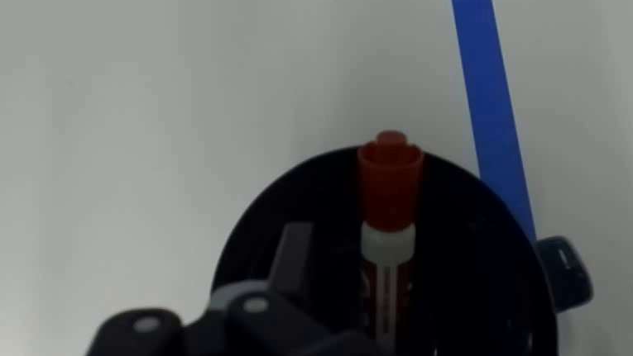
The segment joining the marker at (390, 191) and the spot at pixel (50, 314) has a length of 15.4 centimeters.
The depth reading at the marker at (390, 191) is 16.9 centimeters.
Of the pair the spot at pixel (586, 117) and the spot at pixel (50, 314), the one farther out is the spot at pixel (586, 117).
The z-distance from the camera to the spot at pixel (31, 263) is 25.1 centimeters.
